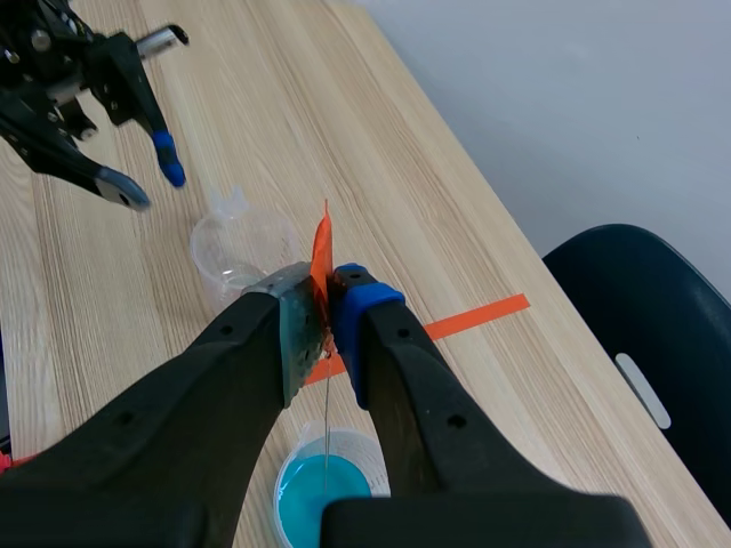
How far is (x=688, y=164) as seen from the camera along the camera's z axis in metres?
0.944

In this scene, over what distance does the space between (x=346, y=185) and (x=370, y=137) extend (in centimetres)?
10.7

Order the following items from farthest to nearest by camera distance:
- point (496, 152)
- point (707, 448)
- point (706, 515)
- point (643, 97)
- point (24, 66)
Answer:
1. point (496, 152)
2. point (643, 97)
3. point (707, 448)
4. point (706, 515)
5. point (24, 66)

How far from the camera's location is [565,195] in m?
1.102

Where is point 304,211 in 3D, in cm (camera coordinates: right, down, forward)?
(-8.2, -7.3, 54.5)

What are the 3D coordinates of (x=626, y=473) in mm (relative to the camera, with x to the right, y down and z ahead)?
(271, 215, 470)

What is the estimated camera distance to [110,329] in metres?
0.411

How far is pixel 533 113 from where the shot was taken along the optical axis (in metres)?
0.952

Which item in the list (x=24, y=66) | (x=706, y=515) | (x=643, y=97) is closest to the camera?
(x=24, y=66)

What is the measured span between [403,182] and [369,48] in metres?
0.309

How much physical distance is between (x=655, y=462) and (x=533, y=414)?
148mm

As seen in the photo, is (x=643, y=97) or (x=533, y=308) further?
(x=643, y=97)

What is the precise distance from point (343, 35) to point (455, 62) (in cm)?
25.3

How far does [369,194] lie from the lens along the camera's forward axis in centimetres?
58.8

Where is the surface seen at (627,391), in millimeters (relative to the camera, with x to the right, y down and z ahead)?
(305, 143, 528)

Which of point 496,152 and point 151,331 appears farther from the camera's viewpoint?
point 496,152

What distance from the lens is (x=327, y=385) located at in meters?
0.437

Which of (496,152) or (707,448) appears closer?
(707,448)

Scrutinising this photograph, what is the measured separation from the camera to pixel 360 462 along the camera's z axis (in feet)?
1.327

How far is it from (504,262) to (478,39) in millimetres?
513

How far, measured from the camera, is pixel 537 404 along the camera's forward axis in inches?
19.16

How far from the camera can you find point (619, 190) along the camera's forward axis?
1044mm

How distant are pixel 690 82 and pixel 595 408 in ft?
2.230
